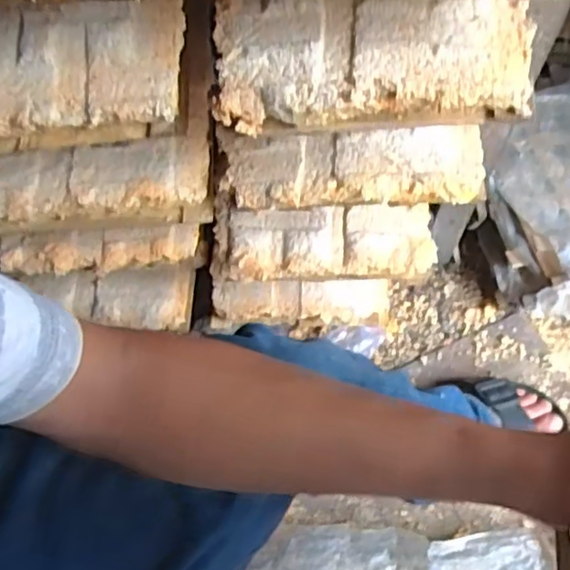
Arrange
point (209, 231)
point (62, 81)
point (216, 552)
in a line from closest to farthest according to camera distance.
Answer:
point (216, 552), point (62, 81), point (209, 231)

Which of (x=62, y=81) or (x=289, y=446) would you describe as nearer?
(x=289, y=446)

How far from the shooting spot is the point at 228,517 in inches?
15.25

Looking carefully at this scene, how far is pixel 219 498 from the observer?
1.260ft

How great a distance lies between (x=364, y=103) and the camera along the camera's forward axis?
0.431 metres

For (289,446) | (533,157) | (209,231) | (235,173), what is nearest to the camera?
(289,446)

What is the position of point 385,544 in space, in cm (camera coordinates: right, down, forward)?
(11.9, 30.3, 74.0)

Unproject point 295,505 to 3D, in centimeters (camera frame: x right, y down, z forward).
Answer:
(1.6, 29.0, 83.9)

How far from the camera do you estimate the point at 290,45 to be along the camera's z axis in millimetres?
446

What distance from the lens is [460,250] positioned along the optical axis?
3.114 ft

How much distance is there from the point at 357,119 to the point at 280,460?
9.68 inches

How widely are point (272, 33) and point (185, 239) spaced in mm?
289

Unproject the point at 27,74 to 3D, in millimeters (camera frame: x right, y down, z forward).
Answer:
(-196, -161, 488)

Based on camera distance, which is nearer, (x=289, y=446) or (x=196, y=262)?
(x=289, y=446)

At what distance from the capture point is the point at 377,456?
318 mm

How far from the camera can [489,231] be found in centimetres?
92.5

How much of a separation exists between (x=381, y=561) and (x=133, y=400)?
510 mm

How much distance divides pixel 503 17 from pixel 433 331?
0.552 metres

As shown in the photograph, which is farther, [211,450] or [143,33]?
[143,33]

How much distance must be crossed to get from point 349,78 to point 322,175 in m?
0.129

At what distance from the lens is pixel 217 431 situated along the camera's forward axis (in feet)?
1.097

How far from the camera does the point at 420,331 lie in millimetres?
929

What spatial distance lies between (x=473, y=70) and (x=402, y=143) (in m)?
0.135
